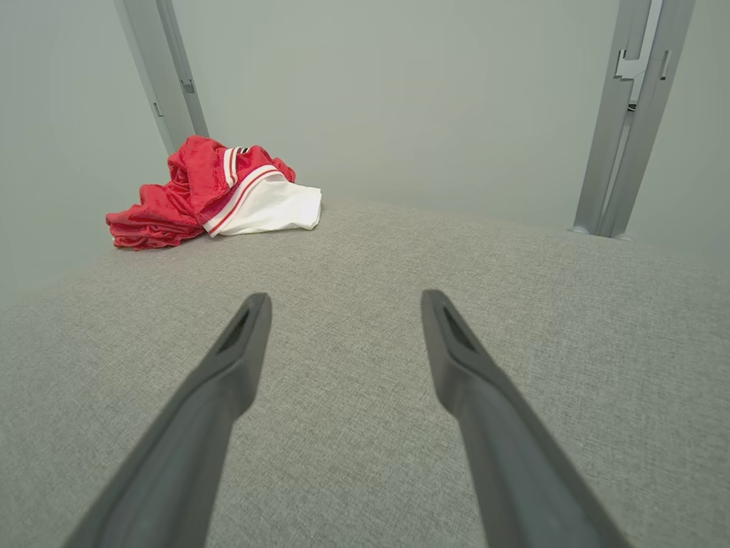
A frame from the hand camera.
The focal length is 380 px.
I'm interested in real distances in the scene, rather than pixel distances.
What's the spatial distance between pixel (696, 242) and pixel (656, 395)? Answer: 49.9 cm.
Could you check if pixel (563, 409) is closer to the camera than 40 cm? Answer: Yes.
What's the camera's distance to pixel (696, 242)? Answer: 57.1 cm.
So how far away from us is pixel (96, 333) in this picture? Answer: 30.5 cm.
Depth estimate for pixel (201, 204), please. Answer: 41.9 cm.
